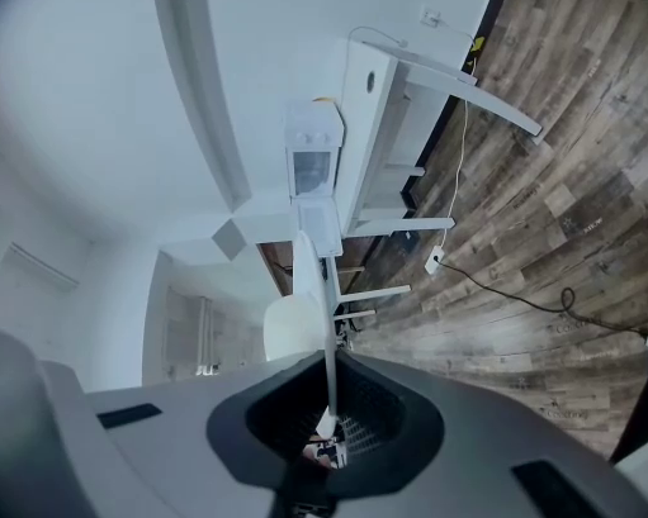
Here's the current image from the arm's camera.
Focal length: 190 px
So how much further back is point [273, 290] than point [211, 124], then?
A. 2.2 metres
B. 0.8 metres
C. 1.3 metres
Answer: A
How far apart are point [378, 259] and point [425, 280] in real space, point to point?
A. 1.0 metres
B. 0.6 metres
C. 0.4 metres
D. 0.3 metres
Answer: A
Which is further into the scene, point [378, 259] or point [425, 280]?
A. point [425, 280]
B. point [378, 259]
Answer: B
Distance from camera to point [490, 228]: does it exceed 1.4 metres?
A. No
B. Yes
Answer: A
1.4 metres: is point [490, 372] farther than that from the camera?
A. No
B. Yes
Answer: A
